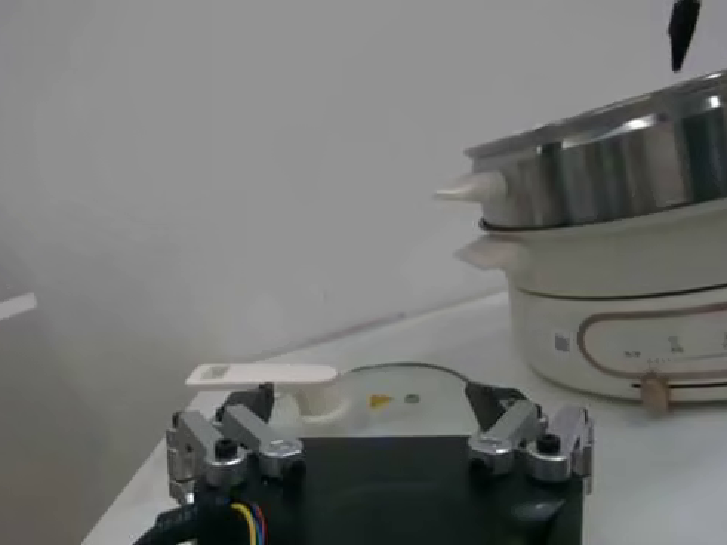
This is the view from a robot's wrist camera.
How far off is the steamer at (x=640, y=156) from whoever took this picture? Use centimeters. 31.5 cm.
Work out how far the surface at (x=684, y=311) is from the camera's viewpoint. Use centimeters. 32.6 cm.
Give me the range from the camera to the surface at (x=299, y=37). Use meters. 0.696 m.
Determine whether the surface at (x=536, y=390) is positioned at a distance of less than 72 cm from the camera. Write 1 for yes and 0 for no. 1
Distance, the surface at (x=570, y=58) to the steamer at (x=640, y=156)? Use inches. 18.2 in.
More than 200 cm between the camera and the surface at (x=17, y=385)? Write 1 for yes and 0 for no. 0
